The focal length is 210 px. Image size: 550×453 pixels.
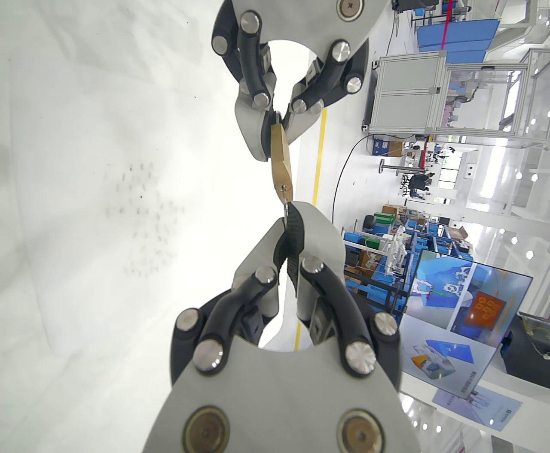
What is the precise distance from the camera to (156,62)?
0.723ft

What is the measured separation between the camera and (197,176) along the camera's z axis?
0.295 meters

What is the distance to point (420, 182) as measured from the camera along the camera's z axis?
617.0 centimetres

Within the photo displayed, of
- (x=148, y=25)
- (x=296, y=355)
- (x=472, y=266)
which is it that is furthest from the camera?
(x=472, y=266)

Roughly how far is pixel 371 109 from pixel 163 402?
368.1cm

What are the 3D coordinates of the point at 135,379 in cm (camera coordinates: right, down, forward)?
(-21.7, 24.4, 28.1)

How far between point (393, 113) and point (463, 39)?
5057 millimetres

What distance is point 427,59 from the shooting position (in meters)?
2.327

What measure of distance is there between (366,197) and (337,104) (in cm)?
224.1

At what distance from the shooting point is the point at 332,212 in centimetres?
269.1

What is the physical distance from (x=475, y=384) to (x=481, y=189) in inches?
229.75

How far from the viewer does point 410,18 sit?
3.957m

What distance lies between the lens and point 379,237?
3.408m

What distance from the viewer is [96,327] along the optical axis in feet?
0.746

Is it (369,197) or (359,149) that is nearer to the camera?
(359,149)

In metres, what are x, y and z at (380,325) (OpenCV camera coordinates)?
(0.037, 0.039, 0.073)

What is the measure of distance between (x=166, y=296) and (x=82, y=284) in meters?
0.108

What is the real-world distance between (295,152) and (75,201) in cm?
40.4

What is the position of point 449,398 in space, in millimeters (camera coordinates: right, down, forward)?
(2044, 2193, 2222)

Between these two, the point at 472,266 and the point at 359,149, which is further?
the point at 359,149

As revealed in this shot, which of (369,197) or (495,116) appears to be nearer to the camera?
(495,116)

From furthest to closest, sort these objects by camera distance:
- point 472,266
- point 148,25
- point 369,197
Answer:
point 369,197 → point 472,266 → point 148,25

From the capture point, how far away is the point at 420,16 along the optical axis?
443.2cm
